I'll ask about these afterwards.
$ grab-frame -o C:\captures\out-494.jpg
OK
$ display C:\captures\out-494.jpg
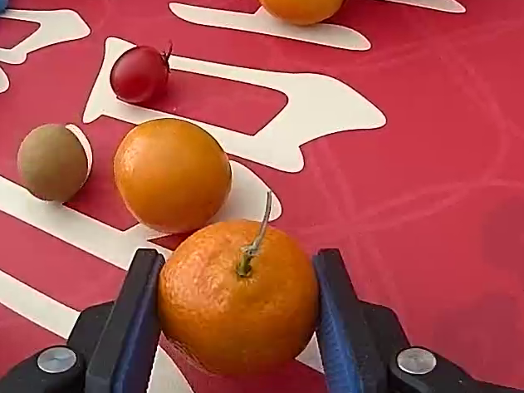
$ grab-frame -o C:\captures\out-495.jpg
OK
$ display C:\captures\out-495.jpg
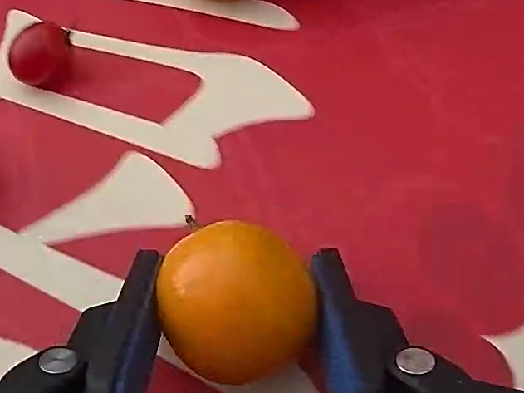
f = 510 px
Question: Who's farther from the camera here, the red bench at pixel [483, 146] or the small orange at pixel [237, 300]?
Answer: The red bench

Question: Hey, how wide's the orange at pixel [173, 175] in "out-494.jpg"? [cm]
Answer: 3.5 centimeters

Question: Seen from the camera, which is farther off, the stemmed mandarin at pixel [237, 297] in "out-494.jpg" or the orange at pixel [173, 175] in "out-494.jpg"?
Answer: The orange

